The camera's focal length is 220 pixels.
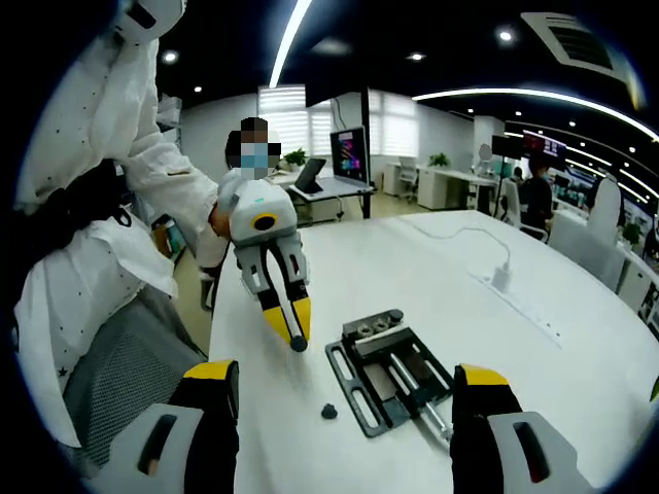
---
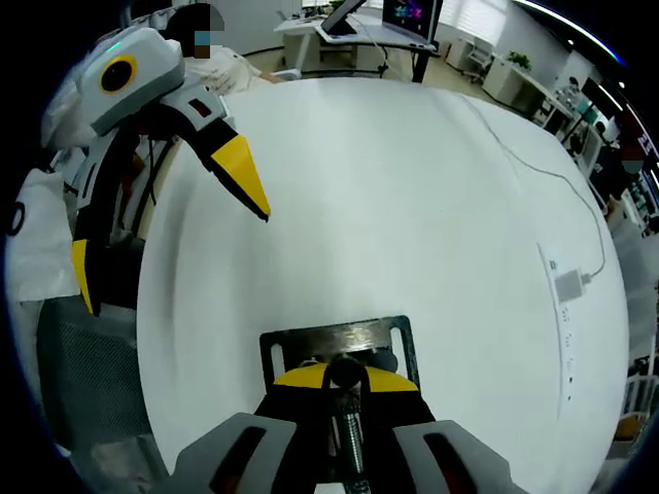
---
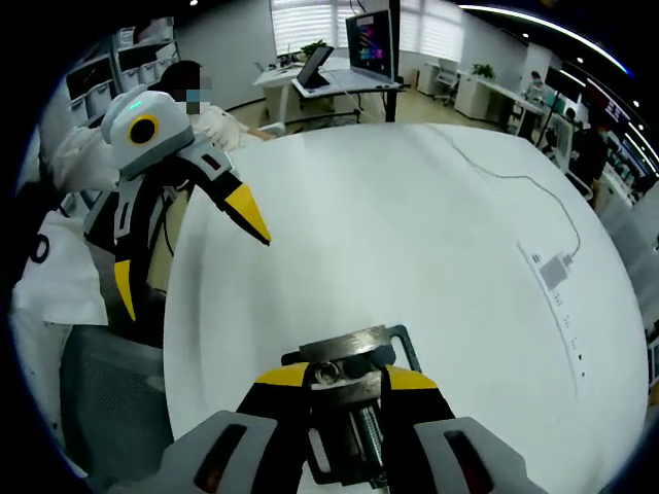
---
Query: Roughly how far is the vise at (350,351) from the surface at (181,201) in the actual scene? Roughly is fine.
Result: Close to 2.10 m.
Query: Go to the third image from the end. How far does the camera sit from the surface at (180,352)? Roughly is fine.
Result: About 0.24 m.
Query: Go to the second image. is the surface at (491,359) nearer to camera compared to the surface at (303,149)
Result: yes
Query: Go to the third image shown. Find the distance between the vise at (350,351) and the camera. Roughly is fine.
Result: The vise at (350,351) sits about 0.17 m away.
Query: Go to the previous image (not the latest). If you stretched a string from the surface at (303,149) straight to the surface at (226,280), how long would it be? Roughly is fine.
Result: Best guess: 0.19 m.
